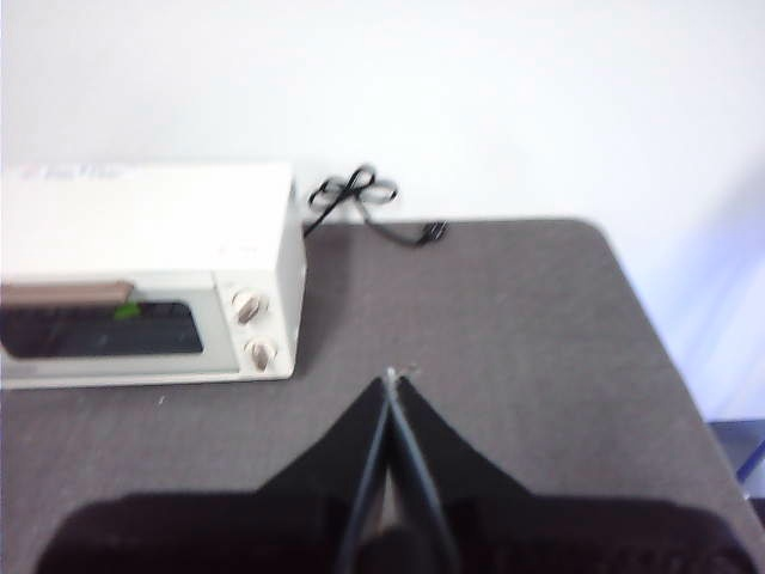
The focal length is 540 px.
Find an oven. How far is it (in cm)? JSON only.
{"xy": [150, 270], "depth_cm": 54.2}
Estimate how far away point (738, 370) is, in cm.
129.5
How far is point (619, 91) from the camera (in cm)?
82.4
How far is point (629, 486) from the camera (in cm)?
59.7
